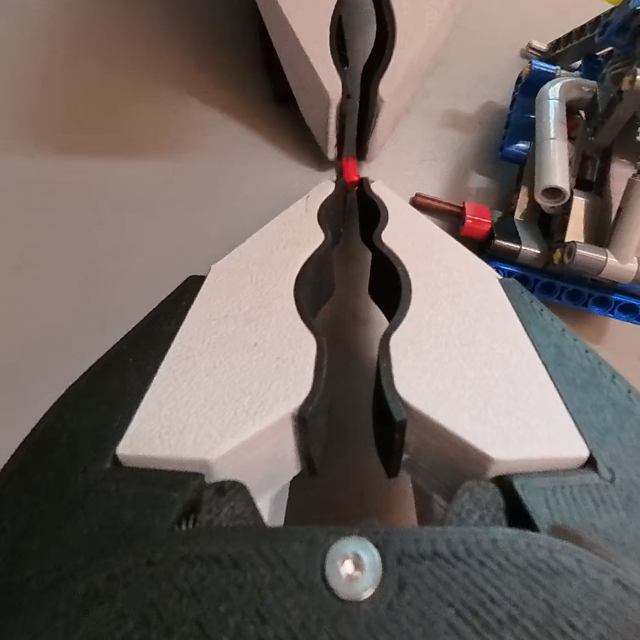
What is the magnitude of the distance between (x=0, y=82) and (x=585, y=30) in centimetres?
17.9

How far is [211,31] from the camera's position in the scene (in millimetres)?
148

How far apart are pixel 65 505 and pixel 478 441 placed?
2.05 inches

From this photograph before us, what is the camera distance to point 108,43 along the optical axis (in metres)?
0.143

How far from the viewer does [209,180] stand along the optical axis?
145 mm

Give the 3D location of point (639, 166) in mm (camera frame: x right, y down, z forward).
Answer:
(81, -39, 112)

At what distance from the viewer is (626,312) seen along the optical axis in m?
0.142

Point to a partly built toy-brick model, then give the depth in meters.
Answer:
(620,163), 0.124 meters

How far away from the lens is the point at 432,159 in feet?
0.511

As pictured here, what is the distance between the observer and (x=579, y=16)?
16.9 centimetres

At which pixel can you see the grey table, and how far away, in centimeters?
(54, 244), 13.8 centimeters

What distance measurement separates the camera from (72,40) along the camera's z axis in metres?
0.142

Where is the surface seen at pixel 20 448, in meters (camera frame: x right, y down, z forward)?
(-0.039, 0.015, 0.072)

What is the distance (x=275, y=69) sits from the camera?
146 mm
